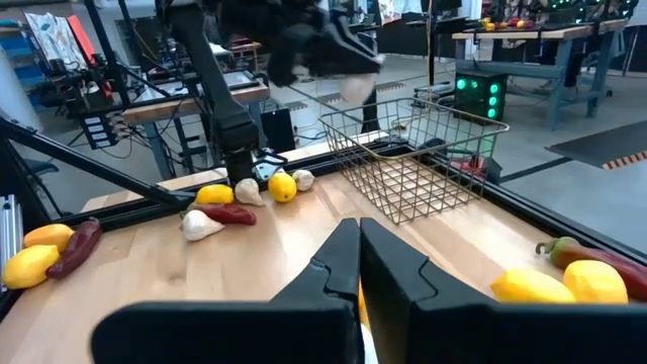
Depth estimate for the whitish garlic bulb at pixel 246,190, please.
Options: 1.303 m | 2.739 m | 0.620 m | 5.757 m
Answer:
0.620 m
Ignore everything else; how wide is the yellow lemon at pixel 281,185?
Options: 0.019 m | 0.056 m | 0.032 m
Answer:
0.056 m
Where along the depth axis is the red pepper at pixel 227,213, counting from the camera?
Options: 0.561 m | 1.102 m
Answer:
0.561 m
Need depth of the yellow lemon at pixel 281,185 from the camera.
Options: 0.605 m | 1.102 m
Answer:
0.605 m
